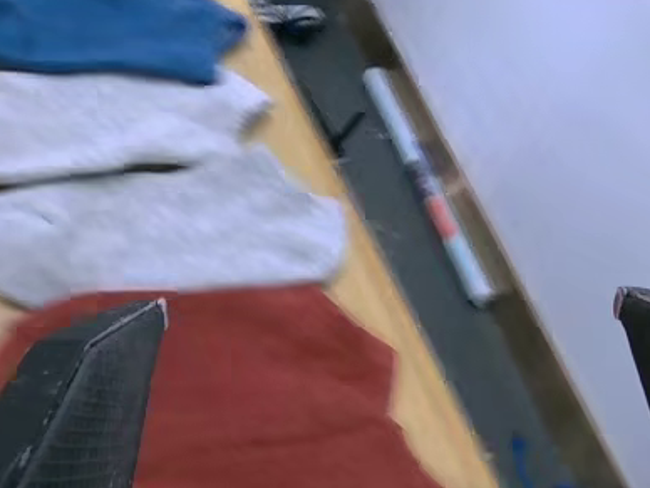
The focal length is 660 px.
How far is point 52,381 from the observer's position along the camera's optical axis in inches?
2.79

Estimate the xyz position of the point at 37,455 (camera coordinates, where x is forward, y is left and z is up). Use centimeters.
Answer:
(6.2, 2.7, -2.0)

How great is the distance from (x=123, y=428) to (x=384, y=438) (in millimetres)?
262

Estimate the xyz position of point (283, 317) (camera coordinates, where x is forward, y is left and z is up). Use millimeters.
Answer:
(350, 22, -39)

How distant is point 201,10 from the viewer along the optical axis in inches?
18.15

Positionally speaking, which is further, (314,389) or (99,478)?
(314,389)

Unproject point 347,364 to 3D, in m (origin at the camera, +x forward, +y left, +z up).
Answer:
(0.349, -0.012, -0.064)

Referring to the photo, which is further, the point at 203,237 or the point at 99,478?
the point at 203,237

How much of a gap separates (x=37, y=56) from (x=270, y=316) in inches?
8.09

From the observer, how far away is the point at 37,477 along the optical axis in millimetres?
62

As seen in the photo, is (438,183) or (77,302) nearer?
(77,302)

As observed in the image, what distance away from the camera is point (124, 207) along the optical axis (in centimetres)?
35.6

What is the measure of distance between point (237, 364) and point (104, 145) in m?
0.147

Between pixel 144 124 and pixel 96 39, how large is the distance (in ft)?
0.233

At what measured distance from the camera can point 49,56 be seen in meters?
0.385

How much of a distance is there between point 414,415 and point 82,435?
286 mm

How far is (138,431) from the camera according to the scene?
91 millimetres

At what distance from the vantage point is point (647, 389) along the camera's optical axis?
0.097 metres

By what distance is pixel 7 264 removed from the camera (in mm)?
314

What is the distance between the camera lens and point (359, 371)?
0.349 m

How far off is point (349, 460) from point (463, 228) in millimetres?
1073

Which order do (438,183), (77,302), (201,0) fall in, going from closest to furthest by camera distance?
(77,302)
(201,0)
(438,183)

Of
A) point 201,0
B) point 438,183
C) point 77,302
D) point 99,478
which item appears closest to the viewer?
point 99,478
